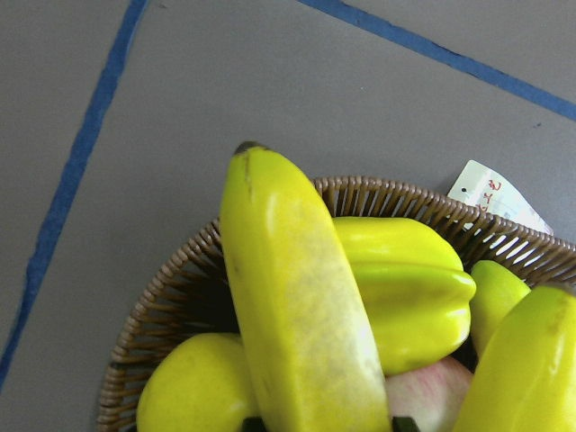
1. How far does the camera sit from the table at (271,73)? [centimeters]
23.3 cm
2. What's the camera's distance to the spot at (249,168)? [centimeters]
12.9 cm
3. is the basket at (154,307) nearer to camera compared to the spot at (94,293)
yep
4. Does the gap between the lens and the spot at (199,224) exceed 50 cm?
nope
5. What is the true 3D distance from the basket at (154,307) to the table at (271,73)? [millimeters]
139 mm
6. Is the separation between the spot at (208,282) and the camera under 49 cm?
yep
